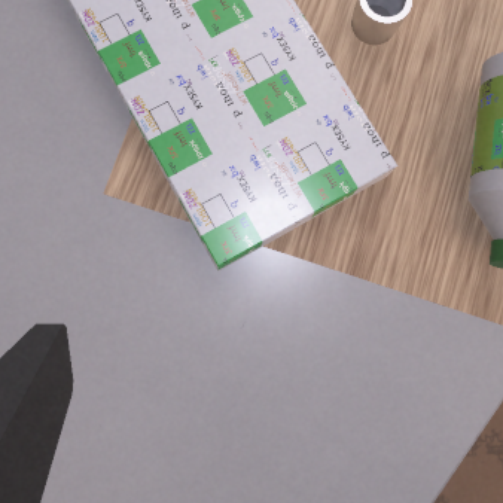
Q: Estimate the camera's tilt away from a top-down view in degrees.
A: 8
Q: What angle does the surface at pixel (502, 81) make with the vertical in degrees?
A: 36
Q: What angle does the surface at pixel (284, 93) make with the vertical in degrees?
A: 90
